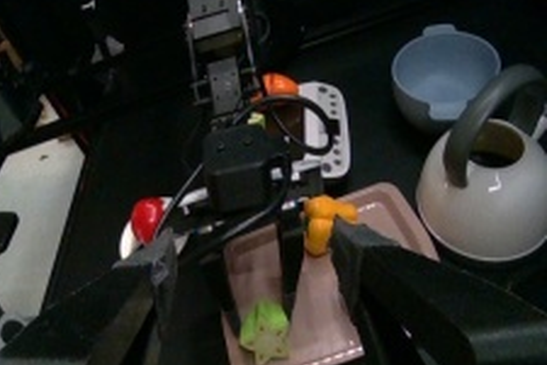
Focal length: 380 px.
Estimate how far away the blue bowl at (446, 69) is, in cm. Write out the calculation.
Actual size ≈ 14.4 cm
Edge pixels: (401, 111), (475, 37)
Size in pixels = √((475 − 401)² + (111 − 37)²) = 105 px
Distance from the camera = focal length × actual size ÷ size in pixels = 380 × 14.4 ÷ 105 = 52.1 cm
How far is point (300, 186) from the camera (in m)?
0.31
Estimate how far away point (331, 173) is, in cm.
48.9
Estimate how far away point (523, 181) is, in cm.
35.8
